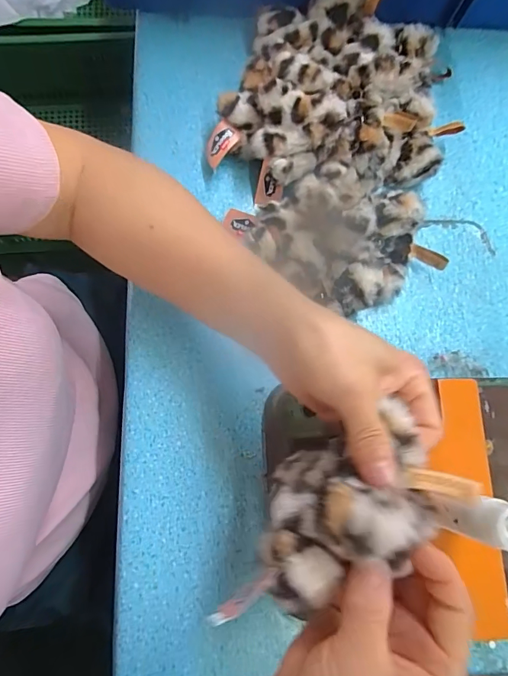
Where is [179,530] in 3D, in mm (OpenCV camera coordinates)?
(-58, 144, 305)

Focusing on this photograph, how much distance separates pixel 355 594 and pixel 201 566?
0.470 ft

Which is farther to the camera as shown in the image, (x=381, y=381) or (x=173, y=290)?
(x=173, y=290)

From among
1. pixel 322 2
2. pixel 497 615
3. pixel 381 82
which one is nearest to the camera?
pixel 497 615

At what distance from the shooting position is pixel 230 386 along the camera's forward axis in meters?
0.33

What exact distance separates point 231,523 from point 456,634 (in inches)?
6.18

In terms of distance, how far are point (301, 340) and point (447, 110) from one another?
1.040ft

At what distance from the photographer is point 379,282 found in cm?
32.4

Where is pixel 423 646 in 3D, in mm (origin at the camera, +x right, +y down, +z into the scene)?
(76, 142, 200)

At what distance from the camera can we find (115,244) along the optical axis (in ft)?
0.90

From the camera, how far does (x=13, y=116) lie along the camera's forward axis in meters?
0.23

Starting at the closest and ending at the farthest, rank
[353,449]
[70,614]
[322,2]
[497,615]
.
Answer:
[353,449] < [497,615] < [322,2] < [70,614]

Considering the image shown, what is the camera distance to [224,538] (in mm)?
307

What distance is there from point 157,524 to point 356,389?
191 millimetres

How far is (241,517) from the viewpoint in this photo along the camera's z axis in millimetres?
313

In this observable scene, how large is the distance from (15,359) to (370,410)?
8.05 inches

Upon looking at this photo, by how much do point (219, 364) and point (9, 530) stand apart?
18.4cm

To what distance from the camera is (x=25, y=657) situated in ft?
1.42

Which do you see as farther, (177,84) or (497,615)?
(177,84)

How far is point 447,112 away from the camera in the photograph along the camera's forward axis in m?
0.41

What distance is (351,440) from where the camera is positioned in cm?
21.2

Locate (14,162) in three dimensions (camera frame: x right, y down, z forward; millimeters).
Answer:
(-135, -98, 219)

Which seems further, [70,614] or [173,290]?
[70,614]
